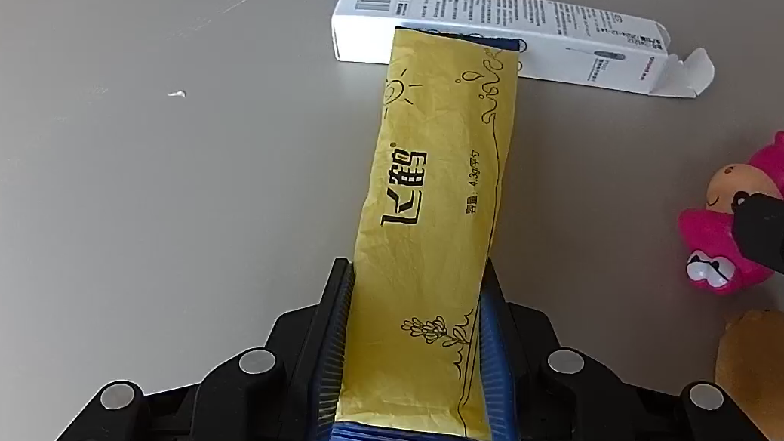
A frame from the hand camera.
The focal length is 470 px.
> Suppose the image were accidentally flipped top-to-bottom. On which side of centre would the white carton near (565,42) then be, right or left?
right
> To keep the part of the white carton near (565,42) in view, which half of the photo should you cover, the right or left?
left
